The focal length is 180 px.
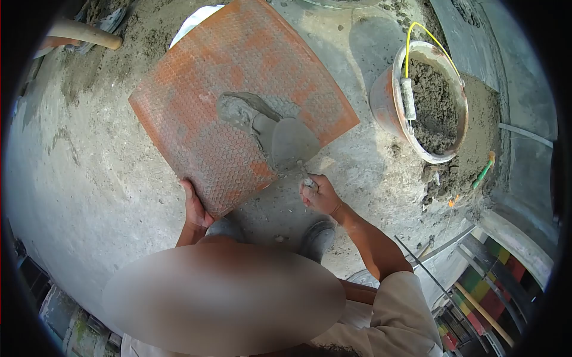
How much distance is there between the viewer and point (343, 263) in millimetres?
733

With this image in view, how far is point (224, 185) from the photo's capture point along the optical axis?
38.4cm

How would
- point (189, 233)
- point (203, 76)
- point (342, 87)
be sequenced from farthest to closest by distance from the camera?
point (342, 87) > point (189, 233) > point (203, 76)

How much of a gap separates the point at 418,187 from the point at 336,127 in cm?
47.5

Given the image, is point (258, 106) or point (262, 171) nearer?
point (258, 106)

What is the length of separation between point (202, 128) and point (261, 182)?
0.172 metres

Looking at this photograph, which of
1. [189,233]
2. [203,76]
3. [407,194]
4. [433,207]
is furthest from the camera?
[433,207]

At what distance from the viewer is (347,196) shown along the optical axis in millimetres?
608

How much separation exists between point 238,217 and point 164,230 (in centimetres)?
30.1

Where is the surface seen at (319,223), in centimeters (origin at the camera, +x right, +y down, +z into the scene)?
(11.3, 14.0, 60.0)

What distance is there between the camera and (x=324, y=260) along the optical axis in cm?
70.2

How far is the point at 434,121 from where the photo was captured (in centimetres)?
35.1

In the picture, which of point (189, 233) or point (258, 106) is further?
point (189, 233)

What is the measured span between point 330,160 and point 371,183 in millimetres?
171

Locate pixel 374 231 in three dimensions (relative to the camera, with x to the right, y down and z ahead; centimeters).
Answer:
(19.8, 11.1, 36.7)

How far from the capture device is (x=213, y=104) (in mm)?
325

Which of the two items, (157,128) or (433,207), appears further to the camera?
(433,207)

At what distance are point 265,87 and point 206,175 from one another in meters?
0.222

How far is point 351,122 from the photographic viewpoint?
351 millimetres

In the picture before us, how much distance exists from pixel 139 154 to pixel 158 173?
101mm

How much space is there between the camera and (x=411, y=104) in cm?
24.8

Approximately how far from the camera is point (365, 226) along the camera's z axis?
0.371 metres

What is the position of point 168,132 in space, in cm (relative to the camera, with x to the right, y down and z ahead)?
(-26.1, -11.1, 33.5)
